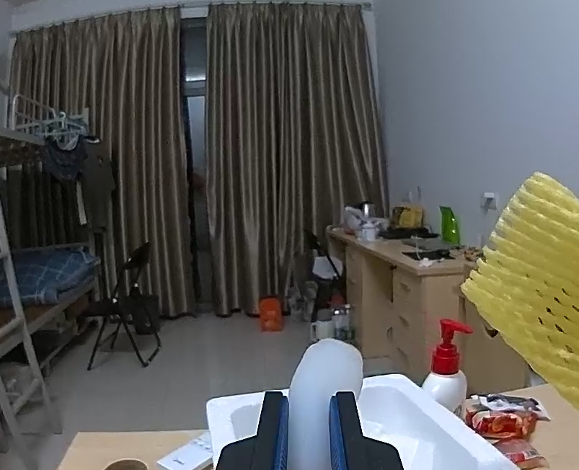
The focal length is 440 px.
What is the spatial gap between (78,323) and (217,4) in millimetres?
2735

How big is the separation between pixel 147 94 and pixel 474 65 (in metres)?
2.444

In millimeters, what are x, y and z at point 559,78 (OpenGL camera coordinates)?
(1030, 642, -1426)

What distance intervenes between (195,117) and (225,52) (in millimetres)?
590

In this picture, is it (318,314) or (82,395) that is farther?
(318,314)

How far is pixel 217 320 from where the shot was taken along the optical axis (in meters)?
3.443

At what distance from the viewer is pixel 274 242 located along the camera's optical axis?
3518mm

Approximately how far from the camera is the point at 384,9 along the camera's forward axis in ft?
10.679

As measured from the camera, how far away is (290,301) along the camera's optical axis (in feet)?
11.173

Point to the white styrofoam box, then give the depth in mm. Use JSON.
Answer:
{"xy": [477, 466], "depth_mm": 212}

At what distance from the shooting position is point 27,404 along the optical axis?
192.9 centimetres

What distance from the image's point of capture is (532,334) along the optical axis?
0.161 m

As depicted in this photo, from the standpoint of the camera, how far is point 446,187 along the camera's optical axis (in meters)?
2.511

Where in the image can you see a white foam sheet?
[324,394]

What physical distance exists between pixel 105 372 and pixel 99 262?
1160mm

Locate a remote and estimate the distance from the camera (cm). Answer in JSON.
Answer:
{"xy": [189, 455], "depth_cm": 45.5}

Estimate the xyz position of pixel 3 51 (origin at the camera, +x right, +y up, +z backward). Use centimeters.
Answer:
(-245.7, 167.1, -304.5)

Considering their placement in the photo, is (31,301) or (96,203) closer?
(31,301)

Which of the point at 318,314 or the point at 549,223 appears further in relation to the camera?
the point at 318,314

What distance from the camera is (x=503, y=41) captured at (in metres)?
1.773
